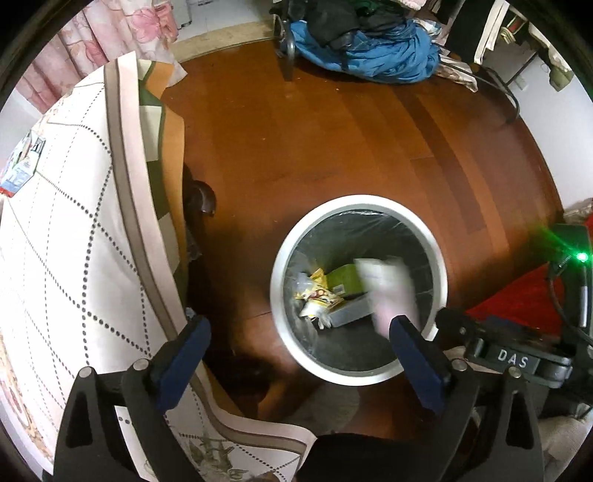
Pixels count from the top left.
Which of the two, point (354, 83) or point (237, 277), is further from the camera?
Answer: point (354, 83)
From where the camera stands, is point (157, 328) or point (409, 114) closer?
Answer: point (157, 328)
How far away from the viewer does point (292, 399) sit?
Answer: 47.7 centimeters
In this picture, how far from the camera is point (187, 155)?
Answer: 55.5 centimeters
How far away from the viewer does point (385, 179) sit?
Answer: 58.0 centimeters
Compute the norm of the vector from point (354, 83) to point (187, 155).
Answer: 62.1 centimeters
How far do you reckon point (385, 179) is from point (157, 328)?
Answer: 61.9 centimeters
